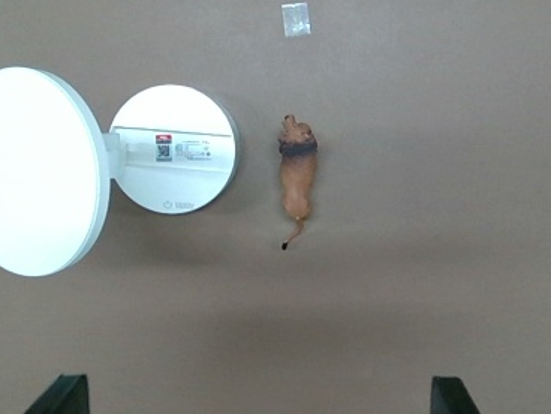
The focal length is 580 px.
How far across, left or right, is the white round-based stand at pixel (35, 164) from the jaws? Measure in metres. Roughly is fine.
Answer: Left by 0.13 m.
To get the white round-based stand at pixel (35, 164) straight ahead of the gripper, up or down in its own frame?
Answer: Up.
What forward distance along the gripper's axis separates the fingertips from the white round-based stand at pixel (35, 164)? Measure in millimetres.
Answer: Around 159 mm.
